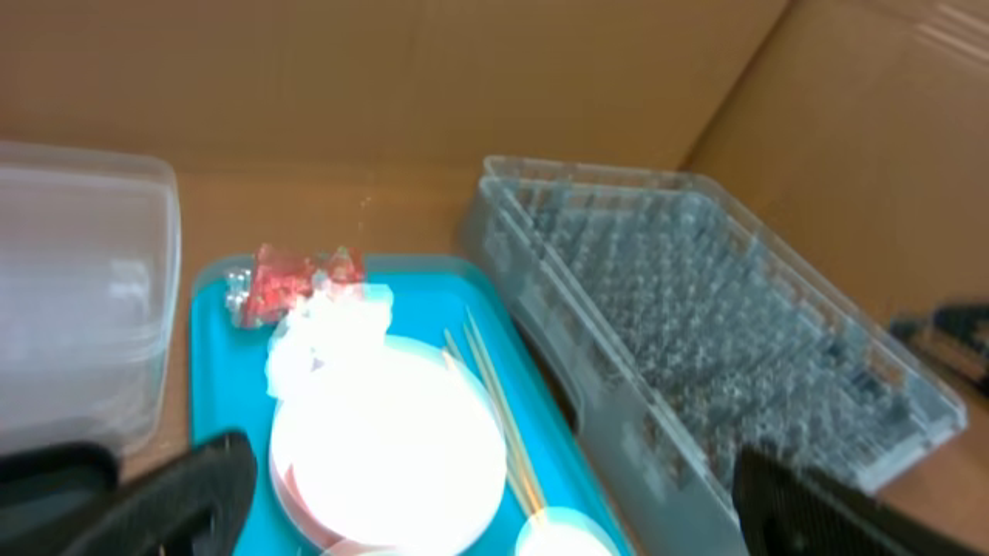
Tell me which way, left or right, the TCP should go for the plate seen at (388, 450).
left
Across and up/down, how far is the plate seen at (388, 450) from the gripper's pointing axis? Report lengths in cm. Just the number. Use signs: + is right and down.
-8.7, 23.2
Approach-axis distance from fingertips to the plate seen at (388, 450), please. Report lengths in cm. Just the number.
23.4
